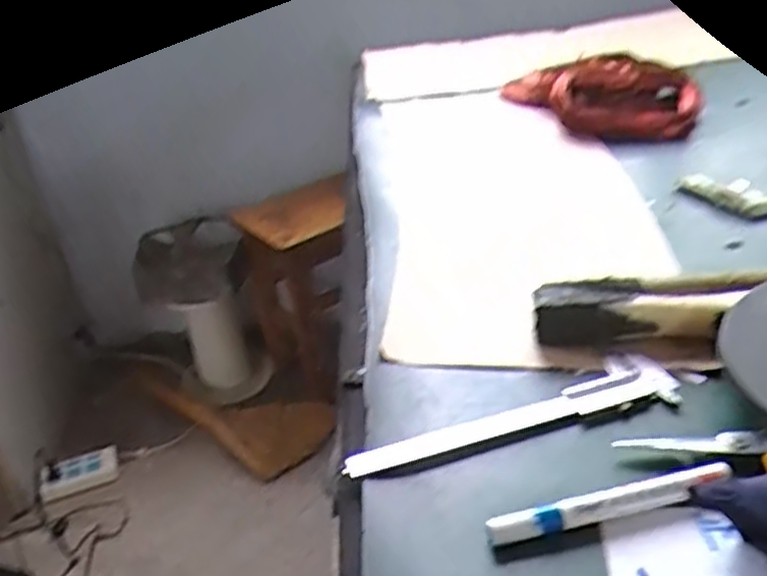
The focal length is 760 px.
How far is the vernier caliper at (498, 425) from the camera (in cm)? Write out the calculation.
Edges: (346, 458), (679, 381)
True span ≈ 22.9 cm
Span in pixels = √((679 - 346)² + (458 - 381)²) = 342 px
Distance = focal length × true span / span in pixels = 760 × 22.9 / 342 = 50.9 cm
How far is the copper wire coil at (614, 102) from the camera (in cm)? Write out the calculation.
Edges: (501, 96), (702, 96)
True span ≈ 27.5 cm
Span in pixels = 702 - 501 = 201 px
Distance = focal length × true span / span in pixels = 760 × 27.5 / 201 = 104.0 cm
